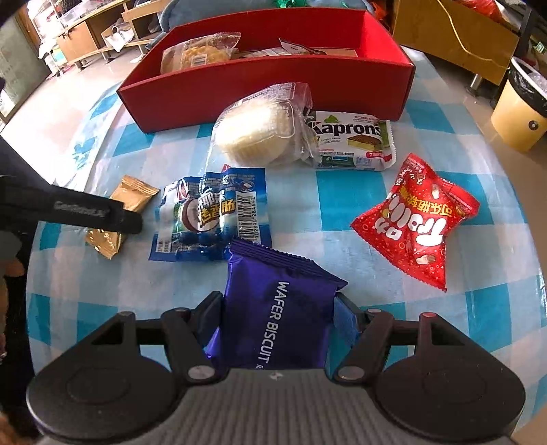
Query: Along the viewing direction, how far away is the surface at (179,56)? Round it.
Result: Approximately 22 cm.
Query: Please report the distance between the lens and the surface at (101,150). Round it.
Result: Approximately 26 cm.
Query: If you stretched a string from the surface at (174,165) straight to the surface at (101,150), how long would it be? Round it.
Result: Approximately 13 cm.
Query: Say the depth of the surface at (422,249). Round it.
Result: Approximately 16 cm.
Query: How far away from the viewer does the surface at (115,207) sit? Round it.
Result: Approximately 13 cm.
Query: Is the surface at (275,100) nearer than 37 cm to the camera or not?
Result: Yes.
